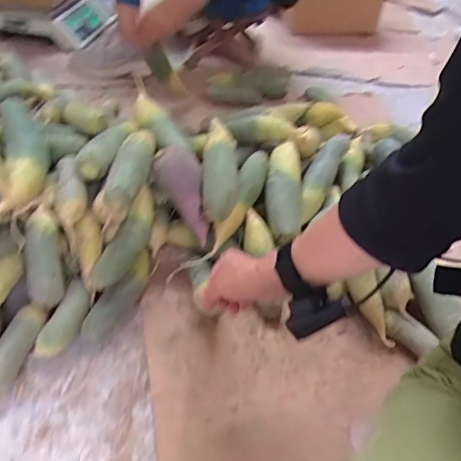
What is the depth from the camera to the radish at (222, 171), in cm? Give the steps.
Edge pixels: (216, 117), (216, 225)
Real size across the view ≈ 18.9 cm
Size in the image = 225 - 117 = 108 px
Focal length ≈ 470 px
Depth = focal length · real size / size in the image = 470 · 18.9 / 108 = 82.2 cm
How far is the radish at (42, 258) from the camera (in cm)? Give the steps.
Edge pixels: (37, 208), (48, 309)
Real size across the view ≈ 15.8 cm
Size in the image = √((48 - 37)² + (309 - 208)²) = 102 px
Depth = focal length · real size / size in the image = 470 · 15.8 / 102 = 72.8 cm
